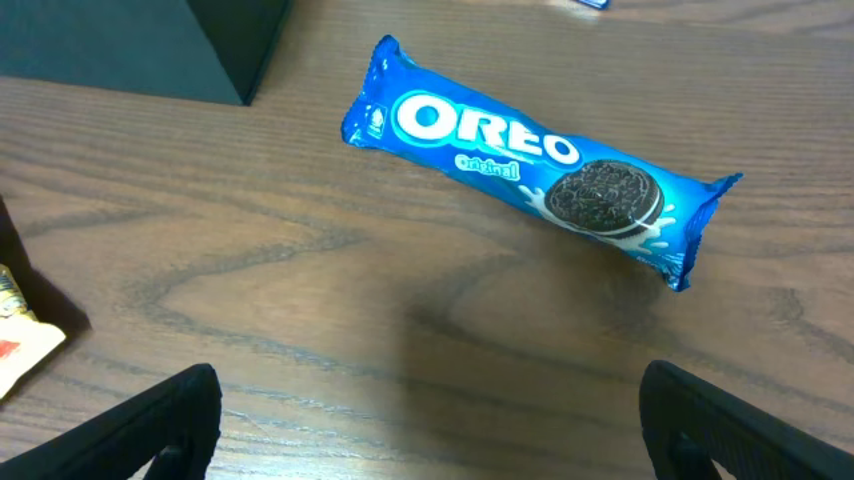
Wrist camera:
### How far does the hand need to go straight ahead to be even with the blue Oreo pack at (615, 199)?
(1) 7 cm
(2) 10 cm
(2)

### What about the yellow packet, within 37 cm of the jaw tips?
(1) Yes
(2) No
(1)

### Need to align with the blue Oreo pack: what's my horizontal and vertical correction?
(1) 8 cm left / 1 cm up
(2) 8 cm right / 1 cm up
(2)

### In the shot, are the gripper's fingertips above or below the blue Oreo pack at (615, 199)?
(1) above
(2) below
(2)

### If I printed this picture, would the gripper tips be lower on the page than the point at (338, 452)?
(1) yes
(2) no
(2)

